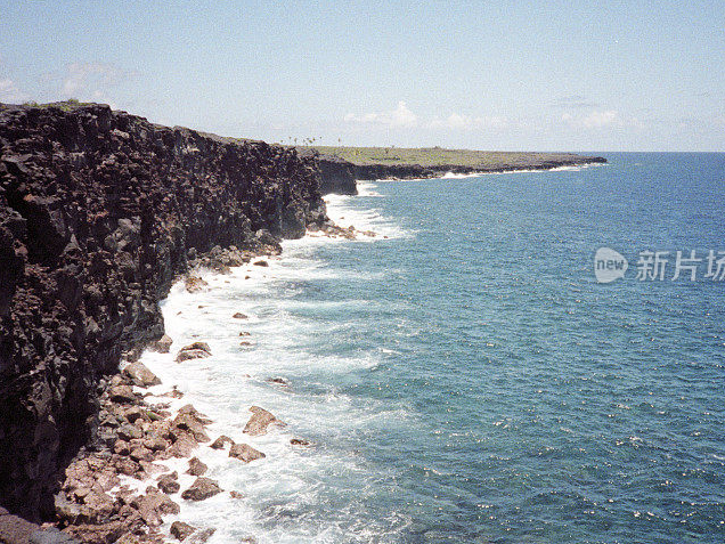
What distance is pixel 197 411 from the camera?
99.1ft

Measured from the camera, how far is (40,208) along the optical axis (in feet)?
76.3

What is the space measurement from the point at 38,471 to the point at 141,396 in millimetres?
10324

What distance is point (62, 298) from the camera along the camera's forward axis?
979 inches

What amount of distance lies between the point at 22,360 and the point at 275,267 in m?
44.9

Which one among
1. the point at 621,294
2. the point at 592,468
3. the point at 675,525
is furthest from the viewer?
the point at 621,294

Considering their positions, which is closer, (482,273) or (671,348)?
(671,348)

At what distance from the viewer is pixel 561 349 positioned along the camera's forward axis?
39691 millimetres

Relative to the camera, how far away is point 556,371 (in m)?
35.8

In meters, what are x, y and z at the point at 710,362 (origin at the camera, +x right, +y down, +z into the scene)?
(23.68, 6.13, 36.84)

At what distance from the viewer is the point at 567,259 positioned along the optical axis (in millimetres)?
71630

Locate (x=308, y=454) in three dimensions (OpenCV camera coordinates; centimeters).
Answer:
(-251, 856, 2646)

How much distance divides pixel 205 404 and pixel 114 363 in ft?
20.8

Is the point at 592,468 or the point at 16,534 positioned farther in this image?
the point at 592,468

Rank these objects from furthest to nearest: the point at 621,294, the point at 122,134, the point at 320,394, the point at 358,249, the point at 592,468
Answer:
the point at 358,249, the point at 621,294, the point at 122,134, the point at 320,394, the point at 592,468

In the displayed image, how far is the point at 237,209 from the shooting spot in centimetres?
7031

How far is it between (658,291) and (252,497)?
48151mm

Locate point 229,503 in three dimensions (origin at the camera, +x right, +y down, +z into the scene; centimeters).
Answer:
(-532, 932, 2291)

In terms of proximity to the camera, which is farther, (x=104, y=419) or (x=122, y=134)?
(x=122, y=134)

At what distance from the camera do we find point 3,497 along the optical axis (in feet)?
60.4

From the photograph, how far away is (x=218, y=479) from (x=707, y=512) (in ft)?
66.5

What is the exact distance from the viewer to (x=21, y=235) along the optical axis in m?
22.4

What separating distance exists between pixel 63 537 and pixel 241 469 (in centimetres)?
1246
